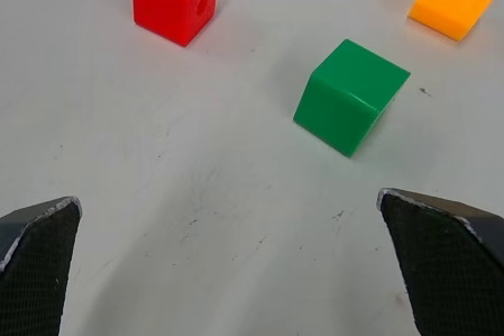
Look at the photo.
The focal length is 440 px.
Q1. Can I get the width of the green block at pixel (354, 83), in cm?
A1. Roughly 2.8 cm.

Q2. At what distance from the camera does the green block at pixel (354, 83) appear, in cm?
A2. Roughly 16.0 cm.

